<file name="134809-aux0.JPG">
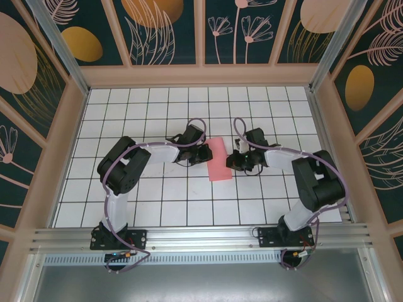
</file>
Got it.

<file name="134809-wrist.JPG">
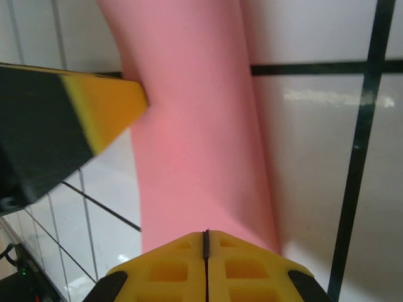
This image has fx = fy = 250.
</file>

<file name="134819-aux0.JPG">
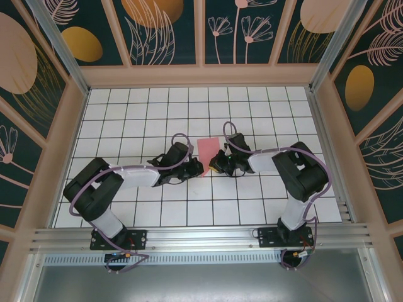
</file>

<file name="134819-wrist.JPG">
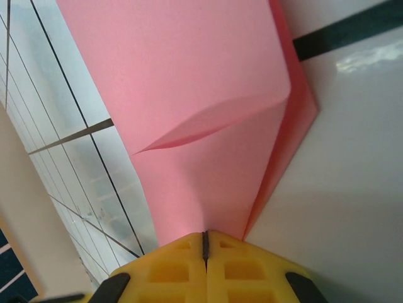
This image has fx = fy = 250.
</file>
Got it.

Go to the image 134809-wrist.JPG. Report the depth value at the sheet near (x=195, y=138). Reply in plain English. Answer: It's roughly 0.114 m from the lens.
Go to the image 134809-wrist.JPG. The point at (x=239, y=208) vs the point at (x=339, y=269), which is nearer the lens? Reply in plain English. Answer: It's the point at (x=339, y=269).
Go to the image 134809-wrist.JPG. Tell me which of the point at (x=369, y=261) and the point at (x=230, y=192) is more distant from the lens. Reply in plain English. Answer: The more distant is the point at (x=230, y=192).
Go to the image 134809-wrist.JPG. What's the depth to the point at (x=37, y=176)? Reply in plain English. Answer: Close to 0.104 m.
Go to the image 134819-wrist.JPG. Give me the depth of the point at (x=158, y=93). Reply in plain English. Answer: 0.083 m.
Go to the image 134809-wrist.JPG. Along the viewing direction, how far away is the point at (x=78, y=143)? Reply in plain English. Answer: It's about 0.105 m away.
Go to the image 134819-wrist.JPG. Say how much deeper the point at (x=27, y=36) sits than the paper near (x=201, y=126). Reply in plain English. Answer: It's 0.096 m farther away.
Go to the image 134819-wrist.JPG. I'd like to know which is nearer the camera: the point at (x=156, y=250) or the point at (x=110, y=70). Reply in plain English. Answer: The point at (x=156, y=250) is nearer the lens.
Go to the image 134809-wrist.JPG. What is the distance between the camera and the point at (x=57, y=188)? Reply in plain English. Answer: Maybe 0.266 m.
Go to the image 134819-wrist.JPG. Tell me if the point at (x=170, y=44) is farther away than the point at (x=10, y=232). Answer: No
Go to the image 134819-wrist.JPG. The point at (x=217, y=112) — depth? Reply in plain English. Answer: It's 0.066 m away.
